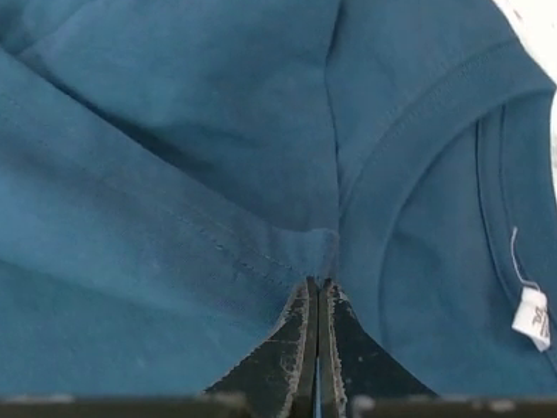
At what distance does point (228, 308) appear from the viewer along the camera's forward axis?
0.21 meters

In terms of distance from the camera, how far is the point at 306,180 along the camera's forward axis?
21.9 centimetres

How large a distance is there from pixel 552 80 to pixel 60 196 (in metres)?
0.19

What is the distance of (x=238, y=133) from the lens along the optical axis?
0.741ft

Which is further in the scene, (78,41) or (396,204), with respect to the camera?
(78,41)

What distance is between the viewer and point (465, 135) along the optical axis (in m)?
0.21

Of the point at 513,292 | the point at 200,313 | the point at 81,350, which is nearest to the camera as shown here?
the point at 513,292

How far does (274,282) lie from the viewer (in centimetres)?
21.2

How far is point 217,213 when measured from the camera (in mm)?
219

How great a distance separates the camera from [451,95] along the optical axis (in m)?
0.21

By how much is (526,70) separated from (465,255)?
0.07 metres

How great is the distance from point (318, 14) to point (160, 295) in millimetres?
126

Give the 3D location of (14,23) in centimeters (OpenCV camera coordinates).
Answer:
(-11.0, -7.8, 24.3)

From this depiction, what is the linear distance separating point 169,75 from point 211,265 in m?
0.08

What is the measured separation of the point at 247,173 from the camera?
0.734ft

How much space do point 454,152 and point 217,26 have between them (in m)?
0.10

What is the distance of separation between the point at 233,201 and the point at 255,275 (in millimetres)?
31

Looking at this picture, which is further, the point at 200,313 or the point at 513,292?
the point at 200,313

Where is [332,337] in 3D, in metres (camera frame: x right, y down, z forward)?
(0.010, 0.024, 0.103)

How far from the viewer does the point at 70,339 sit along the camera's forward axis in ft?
0.78

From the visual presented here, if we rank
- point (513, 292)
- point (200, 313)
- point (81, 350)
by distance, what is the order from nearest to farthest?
point (513, 292) → point (200, 313) → point (81, 350)

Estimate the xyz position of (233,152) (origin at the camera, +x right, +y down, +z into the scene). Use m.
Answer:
(-0.018, -0.023, 0.226)

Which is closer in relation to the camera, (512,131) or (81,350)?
(512,131)
